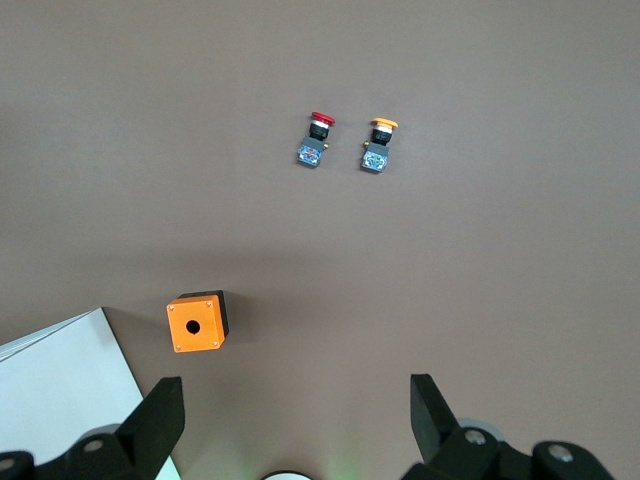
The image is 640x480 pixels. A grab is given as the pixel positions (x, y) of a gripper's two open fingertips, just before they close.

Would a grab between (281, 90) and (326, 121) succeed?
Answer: No

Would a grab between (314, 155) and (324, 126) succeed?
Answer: No

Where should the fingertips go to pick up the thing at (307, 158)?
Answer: [[299, 134], [334, 147]]

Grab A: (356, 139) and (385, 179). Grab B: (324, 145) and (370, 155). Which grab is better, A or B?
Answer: A

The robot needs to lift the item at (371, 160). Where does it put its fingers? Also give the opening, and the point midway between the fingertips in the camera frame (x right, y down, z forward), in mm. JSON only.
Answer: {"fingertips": [[361, 140], [394, 150]], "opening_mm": 52, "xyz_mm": [86, -149, 599]}

